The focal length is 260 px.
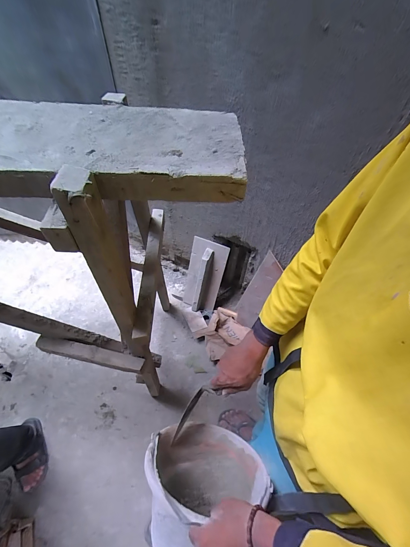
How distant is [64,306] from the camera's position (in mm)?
1435

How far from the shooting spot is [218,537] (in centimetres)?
33.1

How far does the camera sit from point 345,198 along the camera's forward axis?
1.127ft

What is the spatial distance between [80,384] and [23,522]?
0.458m

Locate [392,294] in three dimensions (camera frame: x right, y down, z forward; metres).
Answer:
(0.184, 0.020, 0.251)

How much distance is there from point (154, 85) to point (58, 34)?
0.987 feet

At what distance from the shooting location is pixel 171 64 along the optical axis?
28.00 inches

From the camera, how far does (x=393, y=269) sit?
254 millimetres

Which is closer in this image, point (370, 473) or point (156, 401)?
point (370, 473)

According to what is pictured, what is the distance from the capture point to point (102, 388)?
3.808 feet

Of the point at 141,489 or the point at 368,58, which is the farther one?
the point at 141,489

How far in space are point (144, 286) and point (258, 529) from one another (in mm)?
519

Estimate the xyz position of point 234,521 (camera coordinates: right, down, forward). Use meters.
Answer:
(0.039, 0.329, 0.340)

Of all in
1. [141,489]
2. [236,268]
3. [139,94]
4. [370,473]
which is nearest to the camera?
[370,473]

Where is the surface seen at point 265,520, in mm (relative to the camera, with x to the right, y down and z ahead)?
(76, 311, 322)

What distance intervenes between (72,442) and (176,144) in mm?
1210

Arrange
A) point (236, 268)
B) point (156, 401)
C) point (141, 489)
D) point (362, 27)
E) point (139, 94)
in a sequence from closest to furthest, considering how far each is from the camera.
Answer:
point (362, 27)
point (139, 94)
point (141, 489)
point (156, 401)
point (236, 268)

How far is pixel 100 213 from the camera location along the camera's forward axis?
377 millimetres

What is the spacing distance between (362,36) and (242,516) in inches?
37.89

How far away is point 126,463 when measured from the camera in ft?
3.342

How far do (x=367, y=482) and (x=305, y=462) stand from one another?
14.5 cm

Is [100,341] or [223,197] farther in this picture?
[100,341]

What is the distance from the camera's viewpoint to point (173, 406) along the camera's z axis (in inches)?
44.92
